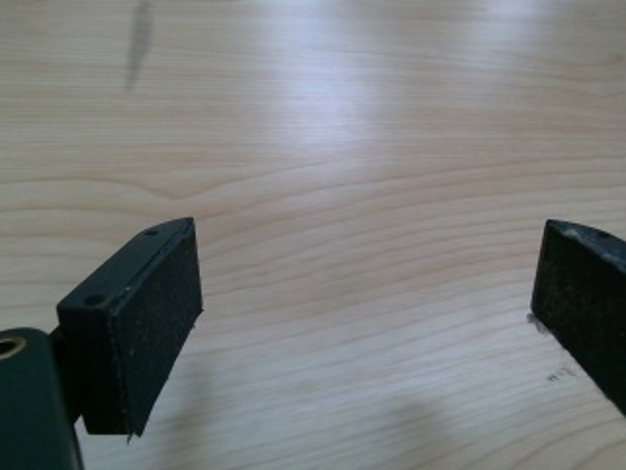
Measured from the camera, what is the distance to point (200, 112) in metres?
0.185

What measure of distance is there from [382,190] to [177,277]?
0.339 ft

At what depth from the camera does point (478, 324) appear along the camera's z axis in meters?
0.137

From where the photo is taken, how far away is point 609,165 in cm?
20.0

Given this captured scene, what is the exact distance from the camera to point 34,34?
0.677 feet

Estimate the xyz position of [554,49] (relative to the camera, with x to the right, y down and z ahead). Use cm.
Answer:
(15.8, -12.1, 27.2)

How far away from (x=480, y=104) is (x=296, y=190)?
11.9cm

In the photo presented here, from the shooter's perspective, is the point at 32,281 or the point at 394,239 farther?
the point at 394,239

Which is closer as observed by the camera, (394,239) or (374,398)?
(374,398)

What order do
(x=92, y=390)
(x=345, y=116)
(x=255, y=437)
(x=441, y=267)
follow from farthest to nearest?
(x=345, y=116) > (x=441, y=267) > (x=255, y=437) > (x=92, y=390)

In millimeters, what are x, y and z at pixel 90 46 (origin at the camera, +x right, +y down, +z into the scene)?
(-107, -91, 206)

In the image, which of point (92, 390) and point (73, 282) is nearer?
point (92, 390)

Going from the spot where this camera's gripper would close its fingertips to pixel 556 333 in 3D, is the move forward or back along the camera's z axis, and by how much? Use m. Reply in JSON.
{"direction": "back", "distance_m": 0.023}

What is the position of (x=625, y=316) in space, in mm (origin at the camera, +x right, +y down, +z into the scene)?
(54, 14, 72)

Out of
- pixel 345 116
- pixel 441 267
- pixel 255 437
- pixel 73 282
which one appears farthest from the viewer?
pixel 345 116

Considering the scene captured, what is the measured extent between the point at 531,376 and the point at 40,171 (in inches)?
7.08

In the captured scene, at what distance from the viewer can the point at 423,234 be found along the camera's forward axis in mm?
158

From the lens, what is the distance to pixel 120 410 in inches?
2.68

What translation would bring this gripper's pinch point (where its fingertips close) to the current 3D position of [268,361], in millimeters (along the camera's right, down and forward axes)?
(-25, 28, 8)

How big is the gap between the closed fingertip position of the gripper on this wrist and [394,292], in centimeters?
3.3

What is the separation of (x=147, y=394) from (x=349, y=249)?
89 millimetres

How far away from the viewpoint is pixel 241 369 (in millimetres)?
119

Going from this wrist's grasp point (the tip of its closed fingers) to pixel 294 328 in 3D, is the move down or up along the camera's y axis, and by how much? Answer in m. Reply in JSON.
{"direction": "down", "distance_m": 0.021}

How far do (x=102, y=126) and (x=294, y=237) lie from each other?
0.304ft

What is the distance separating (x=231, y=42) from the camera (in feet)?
0.738

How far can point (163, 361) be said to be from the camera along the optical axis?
0.081 metres

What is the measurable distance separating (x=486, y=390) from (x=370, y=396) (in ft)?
0.116
